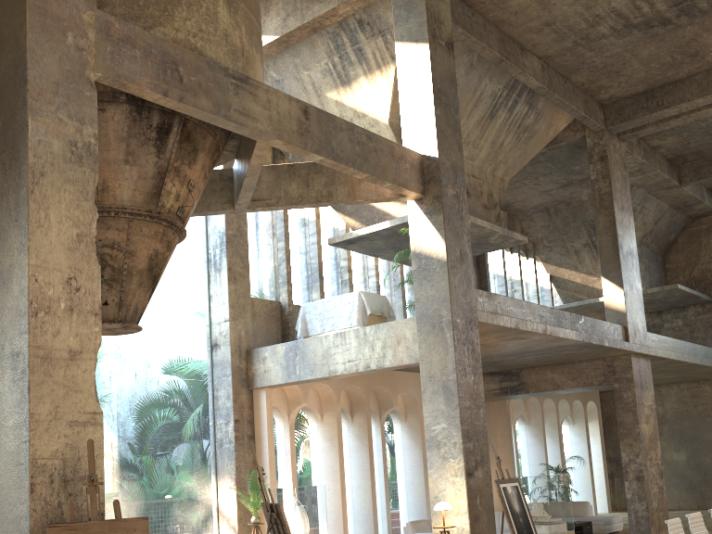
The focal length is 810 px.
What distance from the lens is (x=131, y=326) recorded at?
9.79m

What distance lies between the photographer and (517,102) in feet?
56.1

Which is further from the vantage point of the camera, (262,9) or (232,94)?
(262,9)

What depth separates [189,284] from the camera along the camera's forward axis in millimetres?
60868

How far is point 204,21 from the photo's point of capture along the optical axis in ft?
30.8

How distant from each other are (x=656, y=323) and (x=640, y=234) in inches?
137

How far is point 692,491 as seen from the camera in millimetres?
24707

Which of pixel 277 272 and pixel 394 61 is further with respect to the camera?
pixel 277 272

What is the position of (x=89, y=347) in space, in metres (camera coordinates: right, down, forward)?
(-2.05, 0.61, 6.15)

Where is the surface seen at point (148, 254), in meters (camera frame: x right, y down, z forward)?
(-2.49, -0.15, 9.74)

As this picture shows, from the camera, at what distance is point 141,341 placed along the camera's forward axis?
5604 cm

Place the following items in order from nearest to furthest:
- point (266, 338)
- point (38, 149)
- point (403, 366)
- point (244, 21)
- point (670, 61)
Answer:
point (38, 149), point (244, 21), point (403, 366), point (266, 338), point (670, 61)

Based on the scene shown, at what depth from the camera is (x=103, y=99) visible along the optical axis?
9.09m

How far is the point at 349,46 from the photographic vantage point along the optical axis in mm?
14564

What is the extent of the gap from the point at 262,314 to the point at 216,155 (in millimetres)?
5327

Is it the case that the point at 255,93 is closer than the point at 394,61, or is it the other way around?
the point at 255,93

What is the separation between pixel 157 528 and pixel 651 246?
114 feet

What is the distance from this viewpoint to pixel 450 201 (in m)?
12.2

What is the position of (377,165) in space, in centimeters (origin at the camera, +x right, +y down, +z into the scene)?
(29, -138, 1141)

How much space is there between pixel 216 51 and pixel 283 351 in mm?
6103

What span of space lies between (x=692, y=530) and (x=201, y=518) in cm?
4393

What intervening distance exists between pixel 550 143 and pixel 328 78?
6.57 metres

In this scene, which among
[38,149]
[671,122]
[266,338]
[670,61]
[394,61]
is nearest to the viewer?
[38,149]
